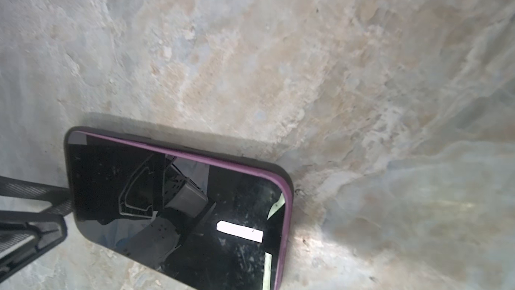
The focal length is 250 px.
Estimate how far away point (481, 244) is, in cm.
10.1
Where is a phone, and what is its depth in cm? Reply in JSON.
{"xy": [191, 211], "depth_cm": 13.4}
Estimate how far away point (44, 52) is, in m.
0.164
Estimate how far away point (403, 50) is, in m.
0.096
